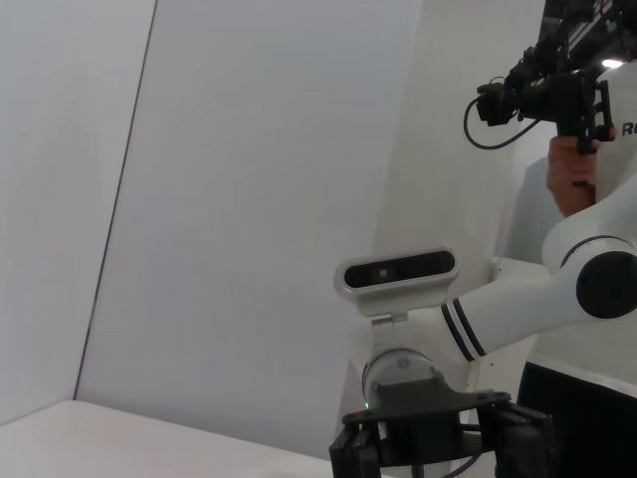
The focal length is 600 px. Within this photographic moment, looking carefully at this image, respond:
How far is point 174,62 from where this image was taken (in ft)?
2.995

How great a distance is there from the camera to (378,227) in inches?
36.61

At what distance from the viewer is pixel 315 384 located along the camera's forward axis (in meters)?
0.885

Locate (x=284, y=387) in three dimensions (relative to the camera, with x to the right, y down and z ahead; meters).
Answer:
(-0.040, 0.211, 0.878)

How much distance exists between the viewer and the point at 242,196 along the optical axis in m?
0.898

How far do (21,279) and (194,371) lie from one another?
0.275 meters

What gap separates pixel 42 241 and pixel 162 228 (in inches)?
7.82

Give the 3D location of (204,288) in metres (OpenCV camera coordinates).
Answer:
(-0.155, 0.067, 0.878)

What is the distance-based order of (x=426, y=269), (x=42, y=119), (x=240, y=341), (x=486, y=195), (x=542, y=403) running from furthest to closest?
1. (x=486, y=195)
2. (x=542, y=403)
3. (x=240, y=341)
4. (x=42, y=119)
5. (x=426, y=269)

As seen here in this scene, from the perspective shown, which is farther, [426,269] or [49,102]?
[49,102]

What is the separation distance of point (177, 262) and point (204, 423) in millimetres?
230

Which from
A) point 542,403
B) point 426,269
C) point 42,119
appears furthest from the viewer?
point 542,403

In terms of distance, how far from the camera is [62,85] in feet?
2.356

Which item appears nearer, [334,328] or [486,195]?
[334,328]

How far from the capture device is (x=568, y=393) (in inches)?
42.87

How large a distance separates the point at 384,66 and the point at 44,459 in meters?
0.688

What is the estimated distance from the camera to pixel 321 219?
35.47 inches

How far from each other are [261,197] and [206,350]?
0.770ft

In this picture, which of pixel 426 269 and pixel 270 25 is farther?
pixel 270 25

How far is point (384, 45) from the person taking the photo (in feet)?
3.026

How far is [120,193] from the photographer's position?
0.889 m

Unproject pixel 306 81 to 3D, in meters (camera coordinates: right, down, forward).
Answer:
(-0.009, -0.243, 0.917)

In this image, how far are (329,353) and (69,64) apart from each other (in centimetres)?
51.6
